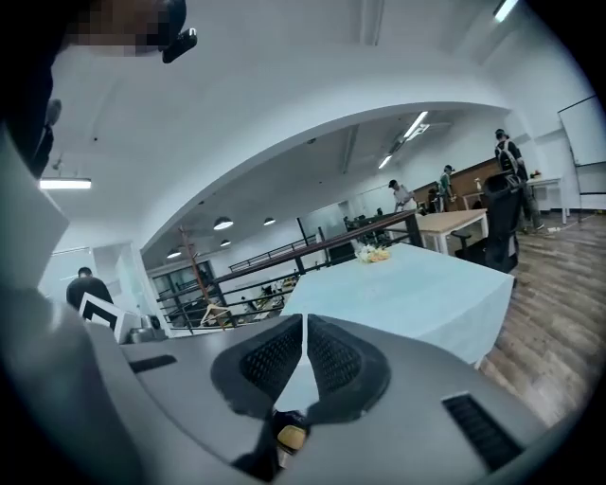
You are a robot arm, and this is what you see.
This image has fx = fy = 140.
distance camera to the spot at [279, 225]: 7540 millimetres
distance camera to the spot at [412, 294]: 492 millimetres
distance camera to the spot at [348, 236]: 1366 millimetres
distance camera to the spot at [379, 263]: 942 millimetres
